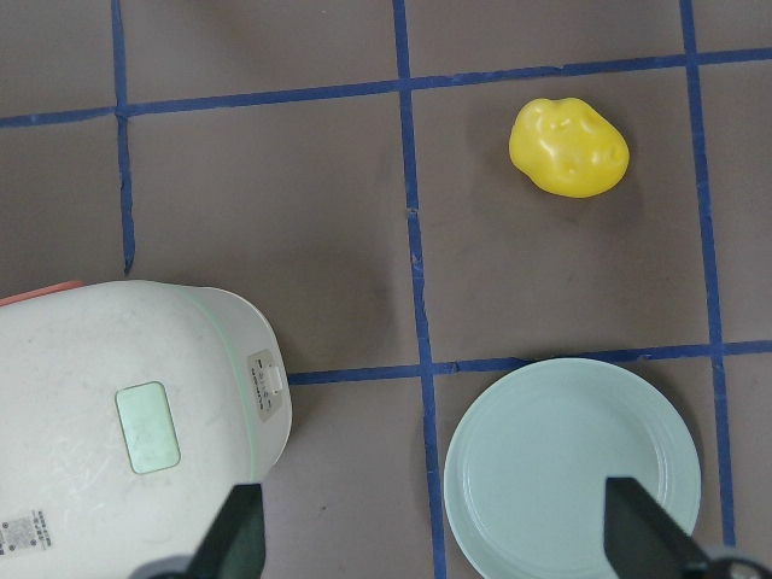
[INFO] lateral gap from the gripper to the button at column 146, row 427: 13.7 cm to the left
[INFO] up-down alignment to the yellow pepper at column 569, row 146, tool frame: 14.1 cm up
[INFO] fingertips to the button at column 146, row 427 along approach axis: 12.6 cm
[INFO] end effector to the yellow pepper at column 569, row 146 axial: 27.2 cm
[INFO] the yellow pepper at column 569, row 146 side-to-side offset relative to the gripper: 12.3 cm to the right
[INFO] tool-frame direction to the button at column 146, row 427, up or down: down
